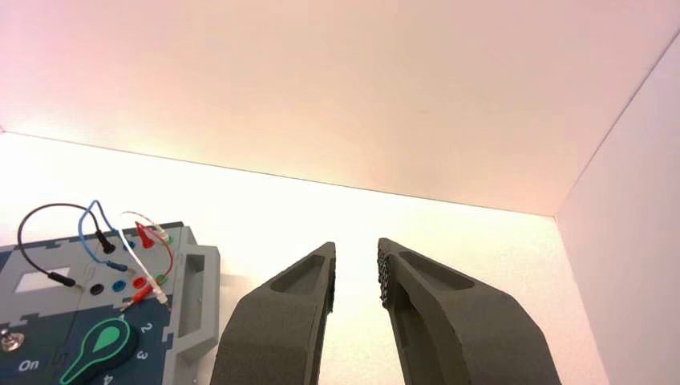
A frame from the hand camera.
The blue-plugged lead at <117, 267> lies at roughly 0.38m from the camera.
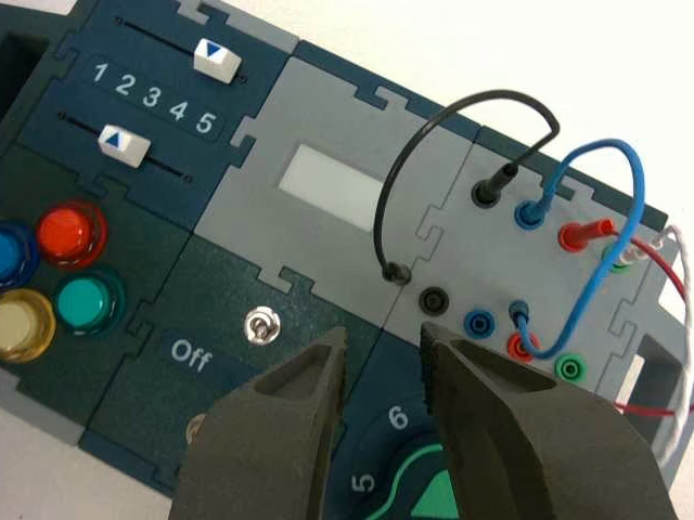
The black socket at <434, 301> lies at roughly 0.21m from the camera.
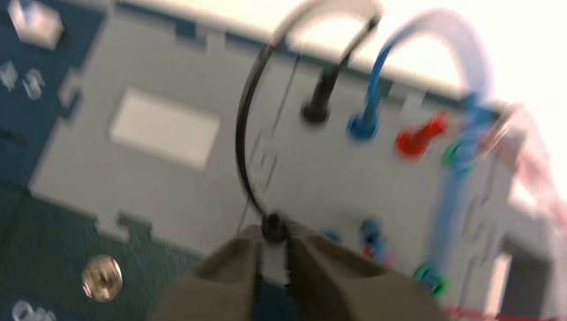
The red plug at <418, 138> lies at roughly 0.16m from the camera.
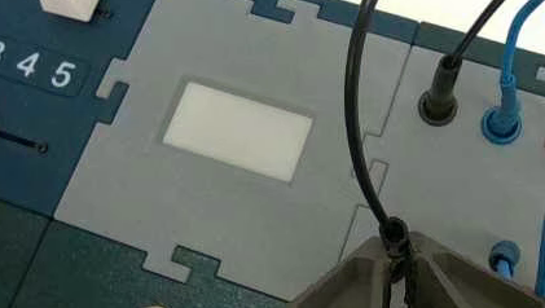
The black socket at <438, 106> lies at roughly 0.18m from the camera.
